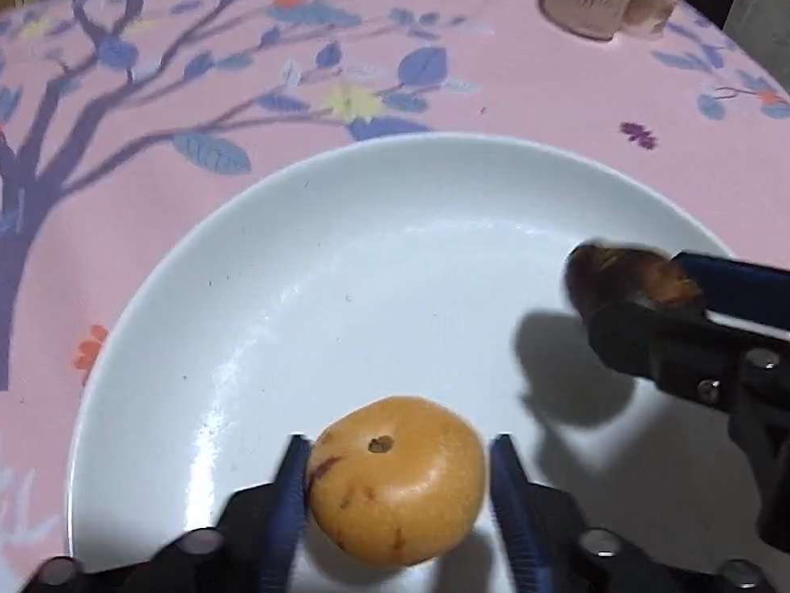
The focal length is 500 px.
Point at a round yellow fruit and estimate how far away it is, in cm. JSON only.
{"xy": [399, 471], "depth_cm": 9.4}
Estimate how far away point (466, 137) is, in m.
0.178
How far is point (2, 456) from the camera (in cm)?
13.0
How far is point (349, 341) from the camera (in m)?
0.162
